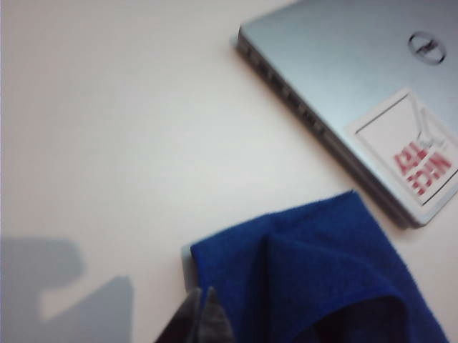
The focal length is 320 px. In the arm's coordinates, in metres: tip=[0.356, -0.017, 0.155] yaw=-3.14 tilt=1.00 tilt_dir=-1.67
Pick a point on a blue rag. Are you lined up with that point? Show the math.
Blue rag: at (312, 273)
Spot straight below the gripper: (184, 324)
Error right in the picture ≈ 0.065 m
Error up in the picture ≈ 0.025 m
Picture right, in the arm's axes = (cos(yaw), sin(yaw)) = (cos(-3.14), sin(-3.14)) = (-1.000, -0.002)
Picture up, in the arm's axes = (-sin(yaw), cos(yaw)) = (0.002, -1.000)
Move = error right · picture right + error up · picture up = 0.065 · (-1.000, -0.002) + 0.025 · (0.002, -1.000) = (-0.065, -0.025) m
New position = tip + move = (0.356, -0.017) + (-0.065, -0.025) = (0.291, -0.042) m
Distance to move = √((-0.065)² + (-0.025)²) = 0.070 m
Lined up (within 0.02 m)? 0.070 ≥ 0.02, so no
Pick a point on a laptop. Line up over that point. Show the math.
Laptop: at (365, 69)
Spot straight below the gripper: (184, 324)
Error right in the picture ≈ 0.142 m
Error up in the picture ≈ 0.215 m
Picture right, in the arm's axes = (cos(yaw), sin(yaw)) = (cos(-3.14), sin(-3.14)) = (-1.000, -0.002)
Picture up, in the arm's axes = (-sin(yaw), cos(yaw)) = (0.002, -1.000)
Move = error right · picture right + error up · picture up = 0.142 · (-1.000, -0.002) + 0.215 · (0.002, -1.000) = (-0.142, -0.215) m
New position = tip + move = (0.356, -0.017) + (-0.142, -0.215) = (0.214, -0.232) m
Distance to move = √((-0.142)² + (-0.215)²) = 0.258 m
Lined up before the move (within 0.02 m)? 0.258 ≥ 0.02, so no
